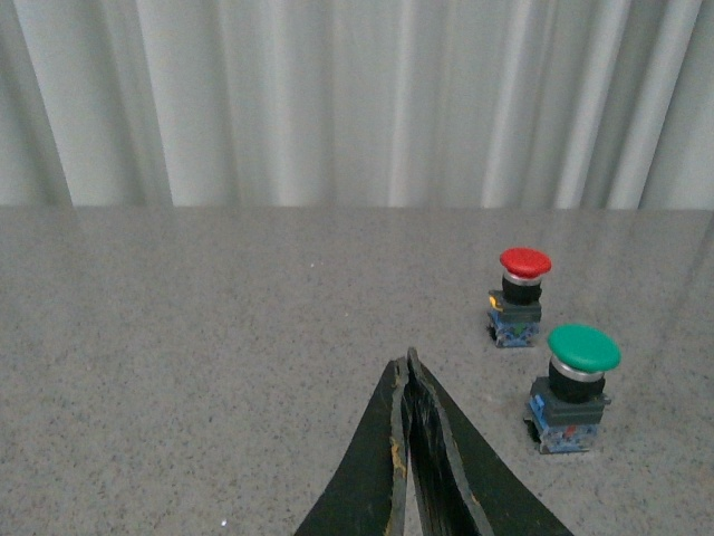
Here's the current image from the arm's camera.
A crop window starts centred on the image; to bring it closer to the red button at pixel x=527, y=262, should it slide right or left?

right

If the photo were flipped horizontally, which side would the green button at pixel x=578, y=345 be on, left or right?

left

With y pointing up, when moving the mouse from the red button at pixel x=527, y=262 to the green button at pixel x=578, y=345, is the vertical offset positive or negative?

negative

